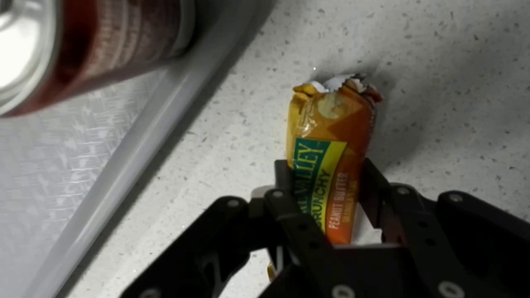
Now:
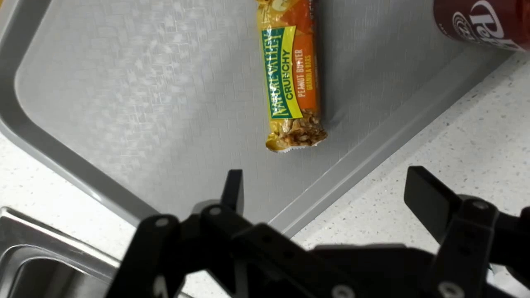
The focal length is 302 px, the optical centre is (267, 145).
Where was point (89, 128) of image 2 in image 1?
out of view
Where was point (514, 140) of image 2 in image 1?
hidden
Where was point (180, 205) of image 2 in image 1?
out of view
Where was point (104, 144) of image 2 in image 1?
out of view
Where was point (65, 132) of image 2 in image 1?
out of view
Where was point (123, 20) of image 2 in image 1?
out of view
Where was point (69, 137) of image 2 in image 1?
out of view
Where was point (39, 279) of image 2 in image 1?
out of view
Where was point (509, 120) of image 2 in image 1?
[262, 168]
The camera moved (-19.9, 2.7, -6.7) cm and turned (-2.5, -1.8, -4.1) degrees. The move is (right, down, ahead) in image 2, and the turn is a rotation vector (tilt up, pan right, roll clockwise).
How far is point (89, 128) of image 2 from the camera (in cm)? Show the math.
In image 1: out of view, so can't triangulate
Depth ≈ 28.2 cm
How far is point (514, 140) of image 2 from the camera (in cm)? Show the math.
In image 1: hidden, so can't triangulate
Depth ≈ 25.7 cm
